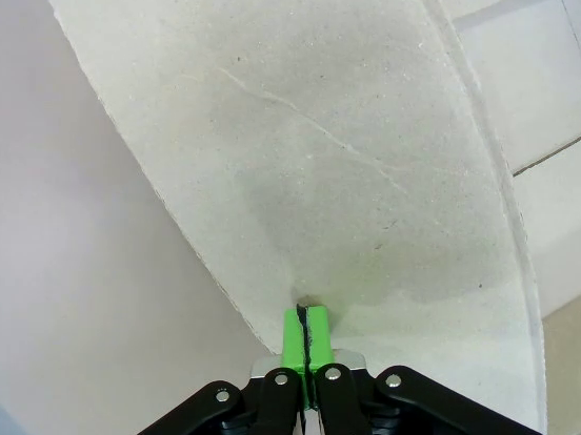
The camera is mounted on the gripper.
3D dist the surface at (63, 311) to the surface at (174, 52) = 228 mm
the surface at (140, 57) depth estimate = 104 mm
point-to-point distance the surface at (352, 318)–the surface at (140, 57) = 115 mm
